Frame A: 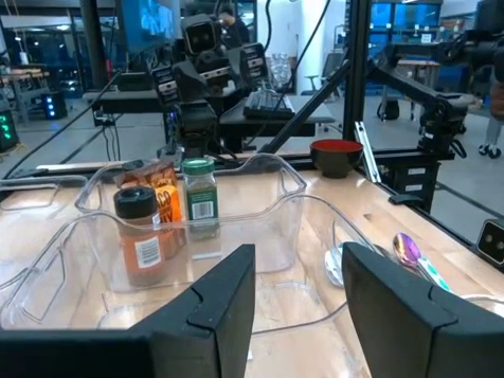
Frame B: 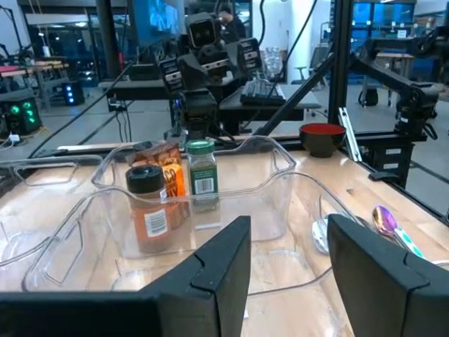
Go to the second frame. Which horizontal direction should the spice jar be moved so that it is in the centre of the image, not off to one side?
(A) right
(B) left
A
